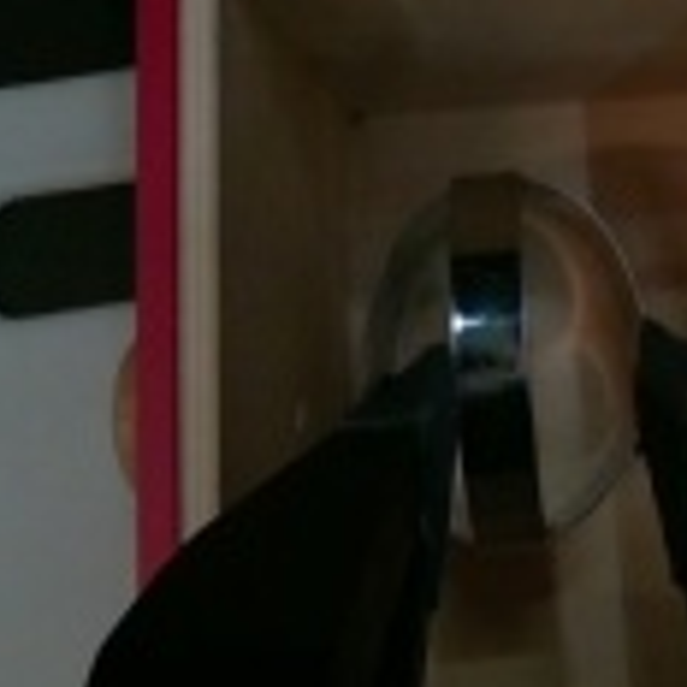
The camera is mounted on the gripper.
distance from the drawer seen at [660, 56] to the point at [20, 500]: 6.6 inches
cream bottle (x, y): Not in frame
